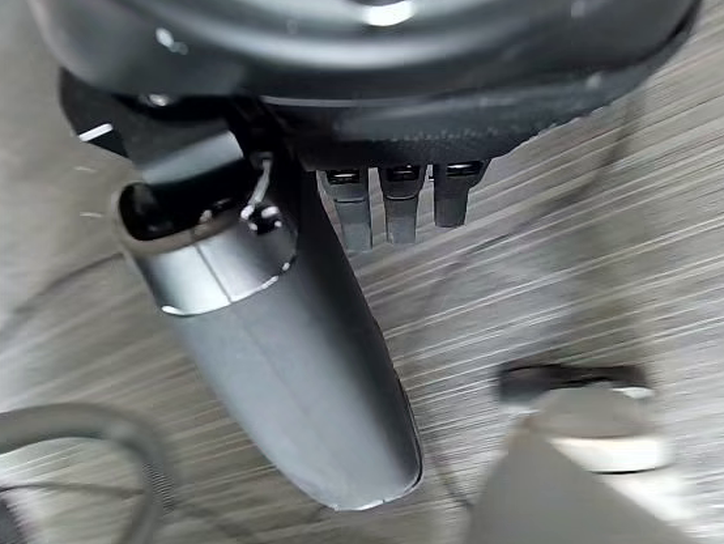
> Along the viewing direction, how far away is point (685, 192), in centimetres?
About 49.7 cm.
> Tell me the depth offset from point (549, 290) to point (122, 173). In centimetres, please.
About 16.4 cm.
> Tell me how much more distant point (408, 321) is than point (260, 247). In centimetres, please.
About 56.6 cm.
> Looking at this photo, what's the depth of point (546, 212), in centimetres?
About 56.0 cm.
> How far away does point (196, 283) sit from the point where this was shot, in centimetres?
About 6.4 cm.
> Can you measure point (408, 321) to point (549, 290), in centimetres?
About 21.1 cm.
